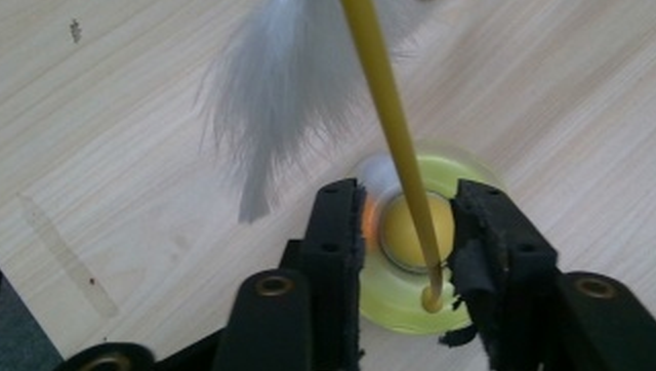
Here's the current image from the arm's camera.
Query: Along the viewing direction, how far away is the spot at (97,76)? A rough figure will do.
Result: 28 cm
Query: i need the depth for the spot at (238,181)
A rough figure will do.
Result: 26 cm
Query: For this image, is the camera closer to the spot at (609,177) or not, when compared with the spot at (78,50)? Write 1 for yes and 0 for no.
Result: 1
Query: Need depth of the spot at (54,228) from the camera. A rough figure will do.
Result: 26 cm
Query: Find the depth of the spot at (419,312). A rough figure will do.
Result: 19 cm
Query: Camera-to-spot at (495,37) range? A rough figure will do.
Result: 26 cm
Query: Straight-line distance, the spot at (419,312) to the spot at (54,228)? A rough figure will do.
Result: 21 cm
